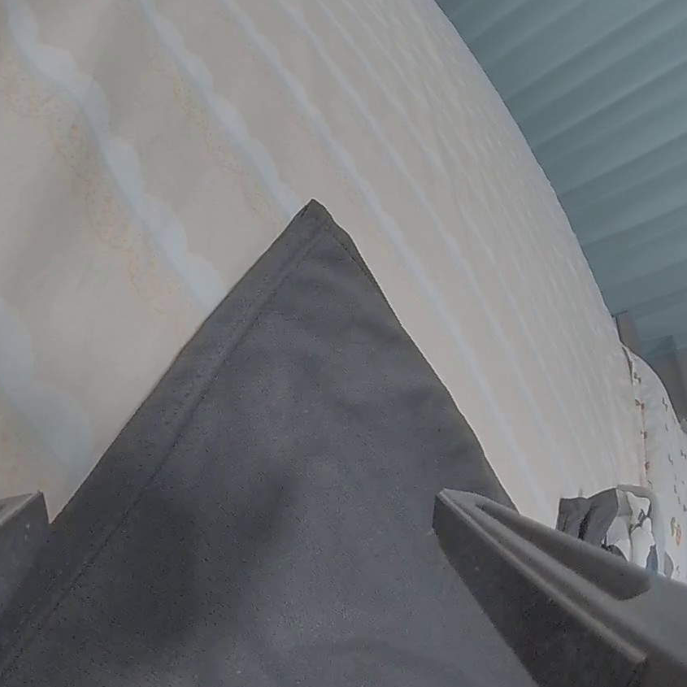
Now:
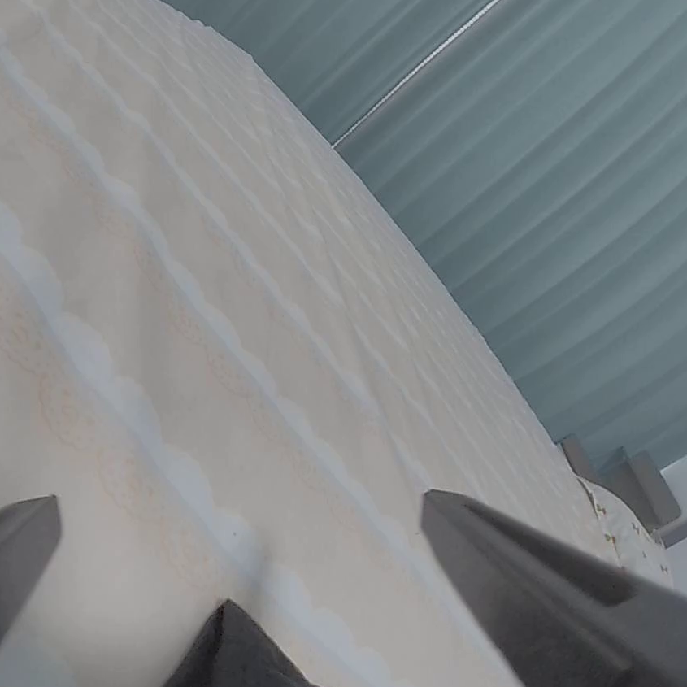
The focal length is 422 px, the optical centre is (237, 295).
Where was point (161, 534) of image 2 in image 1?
[335, 171]
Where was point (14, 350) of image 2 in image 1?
[267, 78]
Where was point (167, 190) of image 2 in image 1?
[315, 14]
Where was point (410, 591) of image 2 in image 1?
[459, 278]
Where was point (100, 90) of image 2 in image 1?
out of view
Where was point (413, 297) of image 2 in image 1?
[488, 130]
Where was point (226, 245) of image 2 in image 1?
[352, 54]
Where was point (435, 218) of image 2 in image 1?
[524, 75]
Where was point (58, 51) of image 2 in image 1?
out of view
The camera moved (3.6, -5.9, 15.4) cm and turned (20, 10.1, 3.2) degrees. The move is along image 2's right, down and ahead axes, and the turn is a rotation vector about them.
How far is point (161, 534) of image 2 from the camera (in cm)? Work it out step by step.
Match in image 1: (335, 171)
Lens distortion: too large to triangulate
Estimated depth ≈ 11.7 cm
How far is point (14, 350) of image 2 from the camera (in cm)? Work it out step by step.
Match in image 1: (267, 78)
Lens distortion: too large to triangulate
Estimated depth ≈ 11.9 cm
